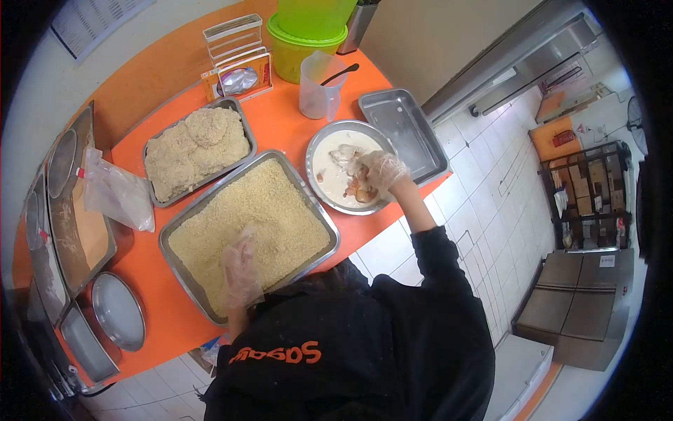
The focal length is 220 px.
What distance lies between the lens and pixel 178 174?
40.5 cm

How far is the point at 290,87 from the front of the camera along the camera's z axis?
1.797 ft

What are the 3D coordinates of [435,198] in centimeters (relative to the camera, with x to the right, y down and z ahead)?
(89.0, -8.9, 156.6)

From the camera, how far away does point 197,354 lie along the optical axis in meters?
0.417

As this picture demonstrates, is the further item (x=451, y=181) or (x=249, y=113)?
(x=451, y=181)

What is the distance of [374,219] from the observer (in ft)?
1.827

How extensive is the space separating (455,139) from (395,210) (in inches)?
65.22

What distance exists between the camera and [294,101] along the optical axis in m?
0.551

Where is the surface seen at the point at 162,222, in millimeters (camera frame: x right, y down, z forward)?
(-471, 39, 498)

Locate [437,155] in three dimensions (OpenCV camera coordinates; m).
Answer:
(0.354, -0.169, 0.594)

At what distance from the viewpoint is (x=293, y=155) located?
1.828 ft

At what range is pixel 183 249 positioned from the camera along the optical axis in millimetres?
444

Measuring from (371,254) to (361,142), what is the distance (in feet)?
3.435

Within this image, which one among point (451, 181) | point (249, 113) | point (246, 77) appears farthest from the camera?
point (451, 181)

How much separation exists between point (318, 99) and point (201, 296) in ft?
1.870

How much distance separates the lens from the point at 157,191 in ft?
1.305

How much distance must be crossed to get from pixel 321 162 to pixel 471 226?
1758 mm

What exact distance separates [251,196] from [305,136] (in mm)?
217

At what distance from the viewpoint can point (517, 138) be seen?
2079 millimetres

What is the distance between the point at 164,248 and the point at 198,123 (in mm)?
306

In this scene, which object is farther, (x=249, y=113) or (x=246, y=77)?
(x=249, y=113)

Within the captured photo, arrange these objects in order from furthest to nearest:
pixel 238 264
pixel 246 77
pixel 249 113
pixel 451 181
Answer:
pixel 451 181 → pixel 249 113 → pixel 246 77 → pixel 238 264

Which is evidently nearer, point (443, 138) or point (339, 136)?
point (339, 136)
